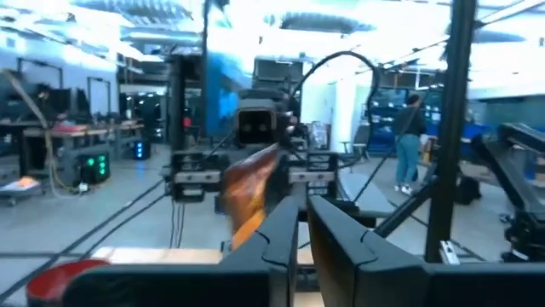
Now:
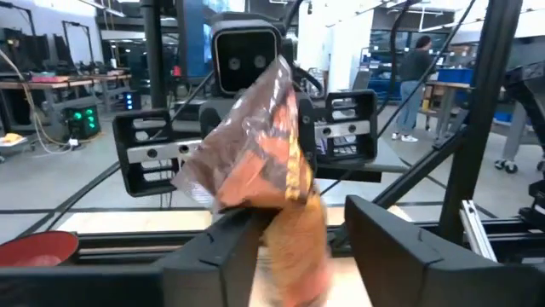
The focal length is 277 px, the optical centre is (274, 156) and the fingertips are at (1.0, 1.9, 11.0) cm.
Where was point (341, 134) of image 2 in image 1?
[312, 179]
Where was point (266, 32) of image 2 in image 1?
[268, 111]
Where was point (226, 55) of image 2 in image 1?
[242, 122]
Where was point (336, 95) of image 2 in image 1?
[312, 153]
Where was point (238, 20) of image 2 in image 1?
[252, 99]
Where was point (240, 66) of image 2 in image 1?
[251, 129]
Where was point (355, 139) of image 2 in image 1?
[327, 184]
